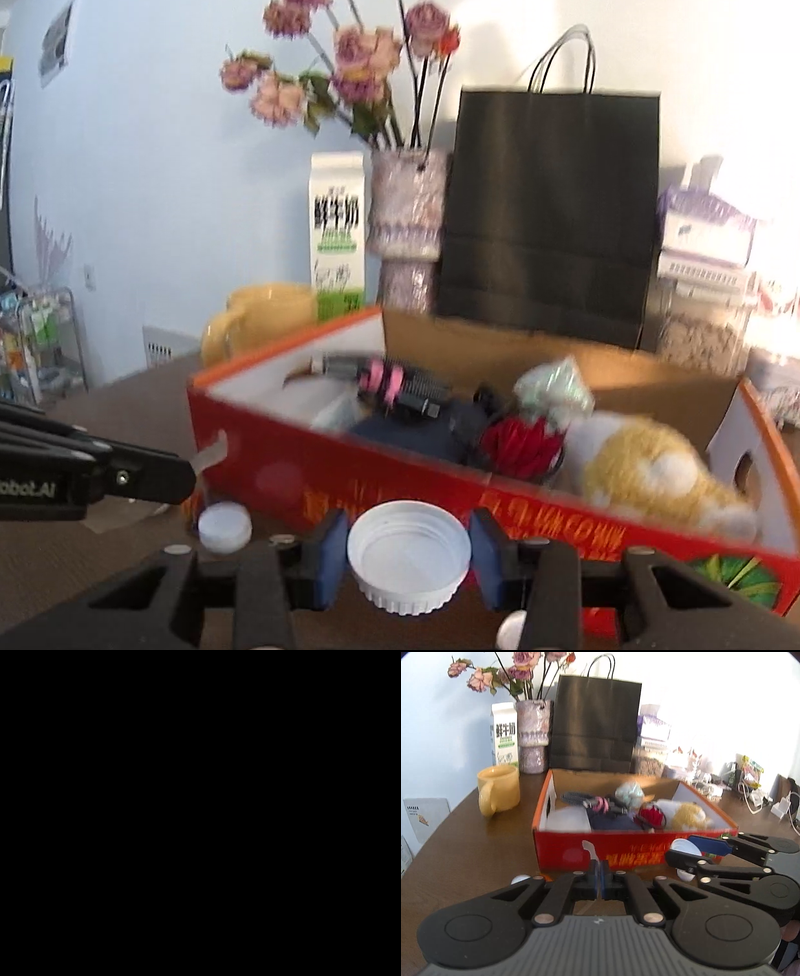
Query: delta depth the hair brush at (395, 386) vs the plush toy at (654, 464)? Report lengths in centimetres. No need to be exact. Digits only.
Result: 10
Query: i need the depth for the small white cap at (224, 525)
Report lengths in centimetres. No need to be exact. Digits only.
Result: 23
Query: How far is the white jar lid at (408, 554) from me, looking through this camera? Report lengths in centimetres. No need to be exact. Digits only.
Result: 12
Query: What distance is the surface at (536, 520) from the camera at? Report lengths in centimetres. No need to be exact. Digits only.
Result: 17
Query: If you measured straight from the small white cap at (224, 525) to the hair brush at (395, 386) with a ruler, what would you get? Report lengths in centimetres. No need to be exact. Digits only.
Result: 13
